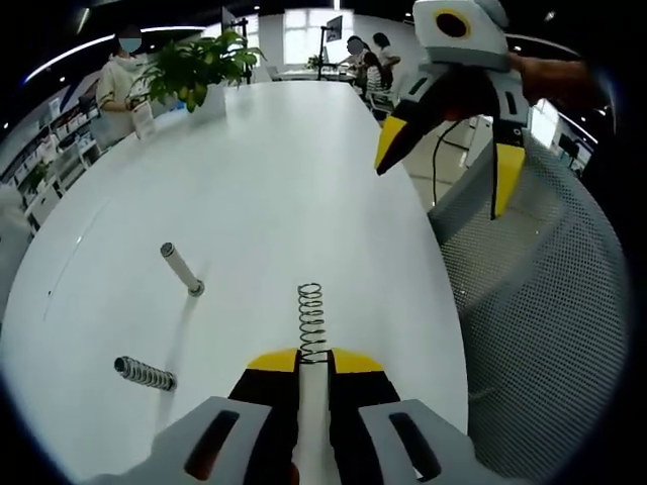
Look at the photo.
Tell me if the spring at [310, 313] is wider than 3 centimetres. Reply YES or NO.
NO.
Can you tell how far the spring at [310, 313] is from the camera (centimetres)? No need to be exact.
Roughly 16 centimetres.
